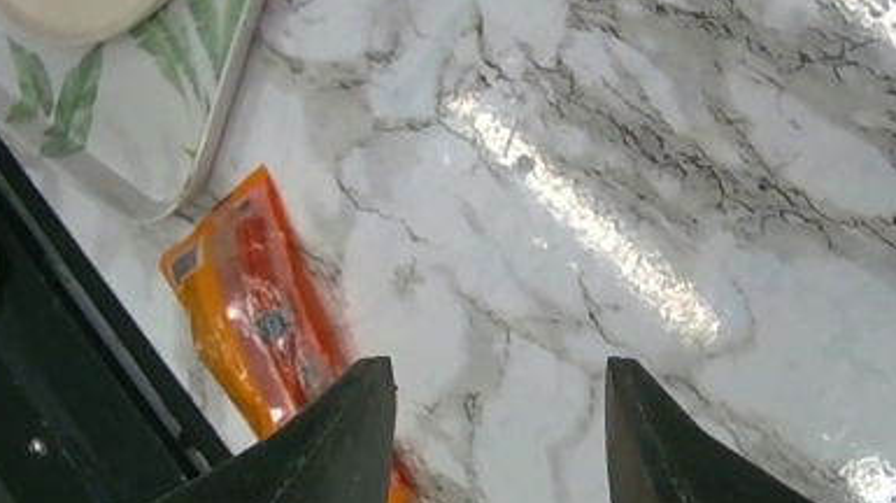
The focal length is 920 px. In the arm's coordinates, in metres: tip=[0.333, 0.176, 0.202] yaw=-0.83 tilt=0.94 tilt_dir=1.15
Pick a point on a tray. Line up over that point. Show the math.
Tray: pixel (126, 112)
Where the gripper would land: (778, 297)
Error right in the image ≈ -0.329 m
Error up in the image ≈ 0.085 m
Image right, in the arm's axes = (cos(yaw), sin(yaw)) = (cos(-0.83), sin(-0.83)) = (0.675, -0.738)
Image up, in the arm's axes = (-sin(yaw), cos(yaw)) = (0.738, 0.675)
Move = error right · image right + error up · image up = -0.329 · (0.675, -0.738) + 0.085 · (0.738, 0.675) = (-0.159, 0.300) m
Goal = tip + move = (0.333, 0.176) + (-0.159, 0.300) = (0.174, 0.476) m
Distance to move = √((-0.159)² + 0.300²) = 0.340 m
Lined up before the move (within 0.02 m)? 0.340 ≥ 0.02, so no
